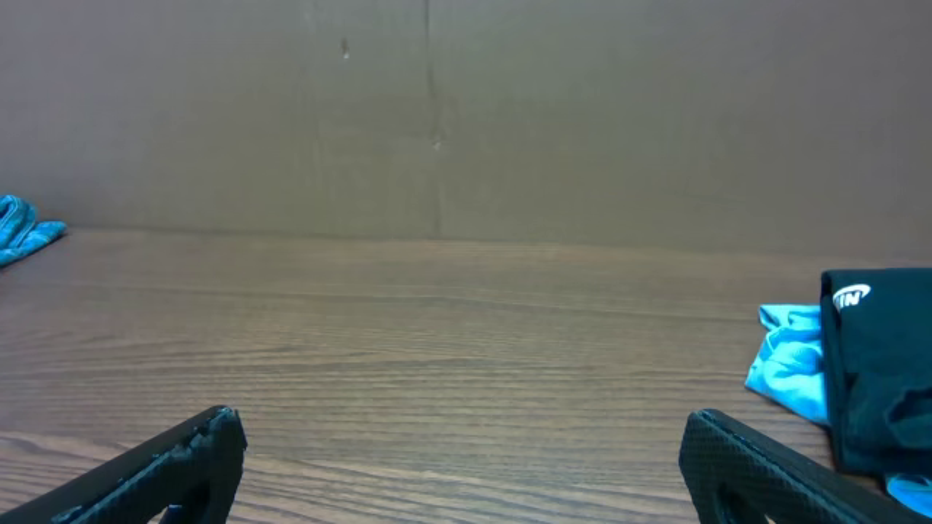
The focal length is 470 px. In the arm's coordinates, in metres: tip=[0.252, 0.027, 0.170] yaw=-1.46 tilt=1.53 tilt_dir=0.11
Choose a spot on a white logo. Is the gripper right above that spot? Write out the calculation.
White logo: pixel (849, 296)
Spot straight below the gripper: below the image
Offset right in the image ≈ 0.289 m
Offset up in the image ≈ 0.235 m
Image right, in the arm's axes = (cos(yaw), sin(yaw)) = (cos(-1.46), sin(-1.46)) = (0.111, -0.994)
Image up, in the arm's axes = (-sin(yaw), cos(yaw)) = (0.994, 0.111)
Move = offset right * image right + offset up * image up = 0.289 * (0.111, -0.994) + 0.235 * (0.994, 0.111) = (0.266, -0.261) m
Goal = tip + move = (0.252, 0.027) + (0.266, -0.261) = (0.518, -0.234) m
Length of the move = sqrt(0.266^2 + (-0.261)^2) = 0.373 m
Lined up (within 0.02 m)? 0.373 >= 0.02, so no
